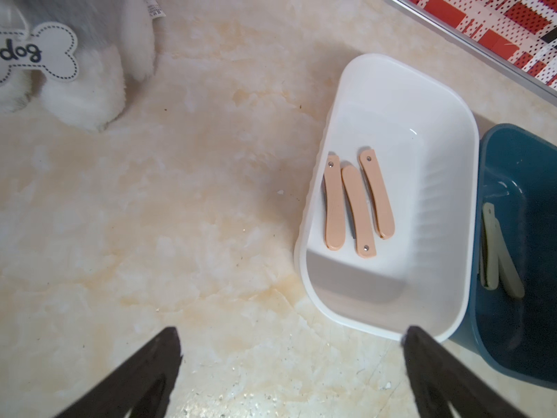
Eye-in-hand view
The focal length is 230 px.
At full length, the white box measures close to 24.8 cm.
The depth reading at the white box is 28.3 cm.
